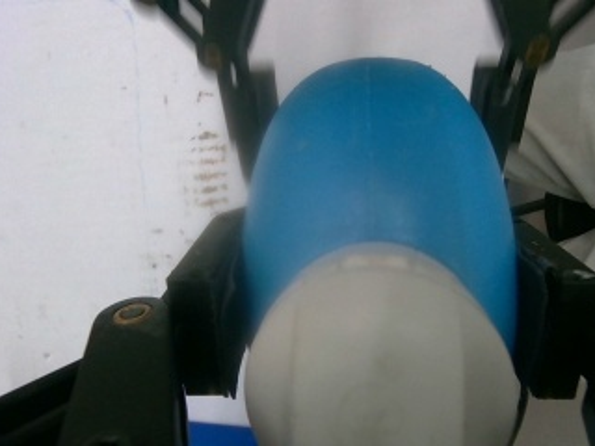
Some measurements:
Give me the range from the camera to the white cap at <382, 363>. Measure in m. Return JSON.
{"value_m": 0.054}
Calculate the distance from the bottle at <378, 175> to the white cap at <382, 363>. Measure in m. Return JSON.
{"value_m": 0.031}
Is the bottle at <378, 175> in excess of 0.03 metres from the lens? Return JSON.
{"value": true}
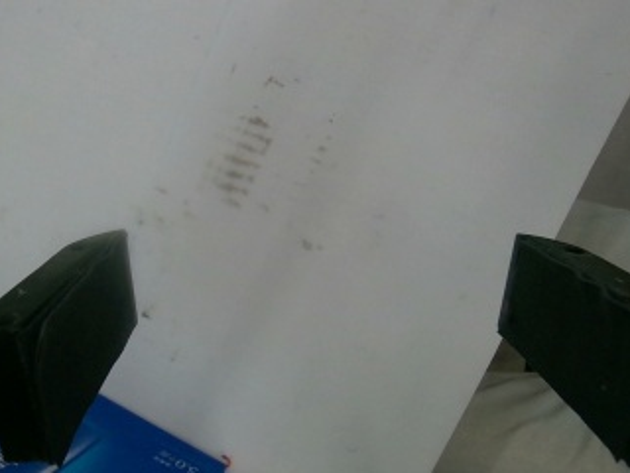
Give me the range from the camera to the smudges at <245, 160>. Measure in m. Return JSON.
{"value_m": 0.335}
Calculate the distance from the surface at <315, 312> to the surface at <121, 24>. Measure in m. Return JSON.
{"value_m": 0.282}
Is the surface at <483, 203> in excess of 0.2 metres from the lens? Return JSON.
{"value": true}
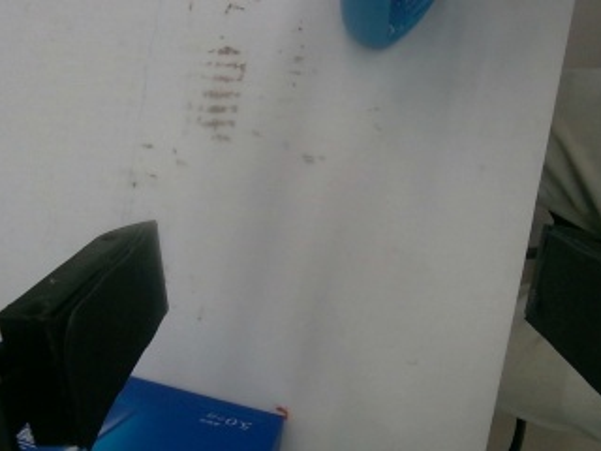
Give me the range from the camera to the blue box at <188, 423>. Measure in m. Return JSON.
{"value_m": 0.268}
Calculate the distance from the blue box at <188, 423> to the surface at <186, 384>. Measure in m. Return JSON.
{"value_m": 0.045}
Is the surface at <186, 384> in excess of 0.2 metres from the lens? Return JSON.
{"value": true}
